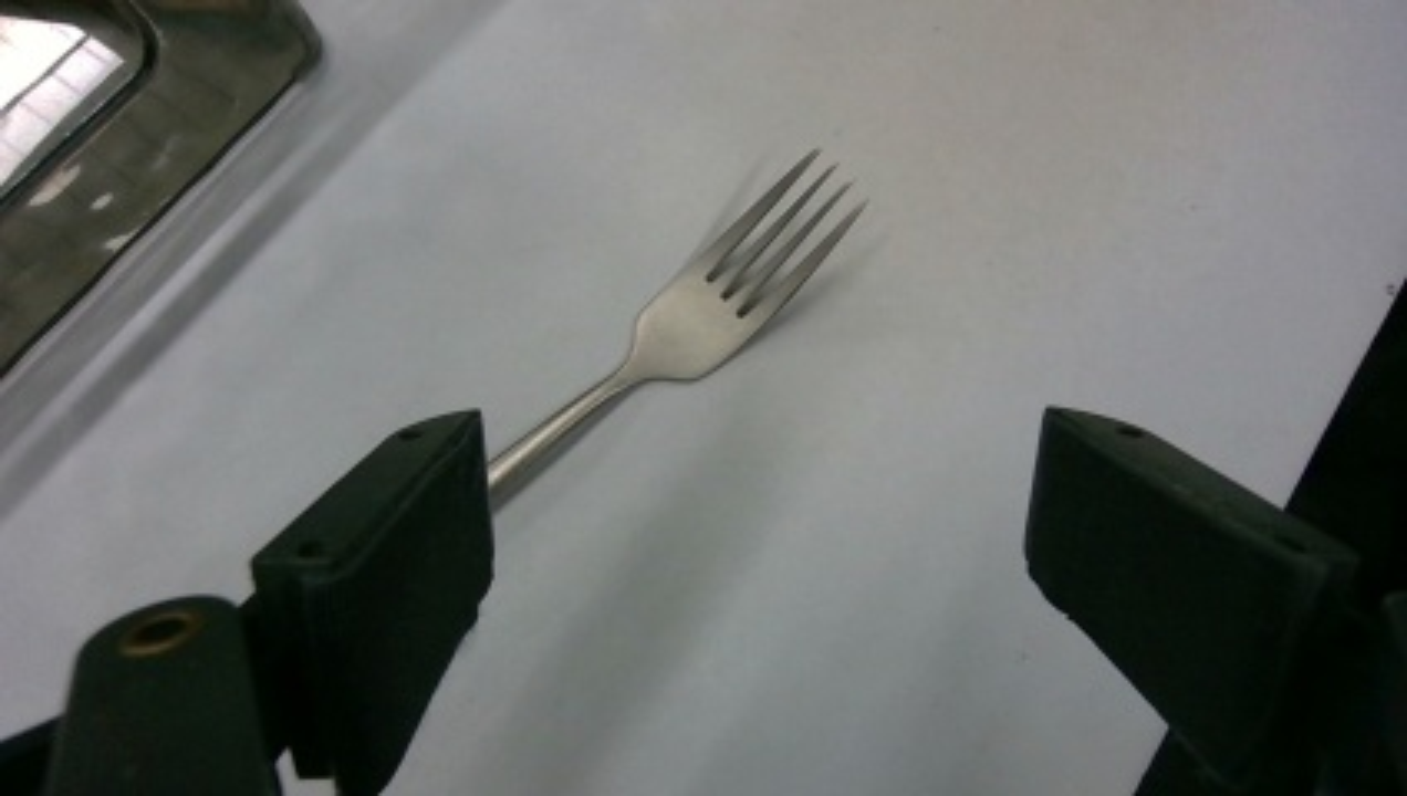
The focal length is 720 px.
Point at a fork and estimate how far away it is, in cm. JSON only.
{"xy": [721, 300], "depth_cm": 17.7}
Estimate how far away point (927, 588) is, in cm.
16.5
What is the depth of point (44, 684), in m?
0.15
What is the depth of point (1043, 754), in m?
0.16
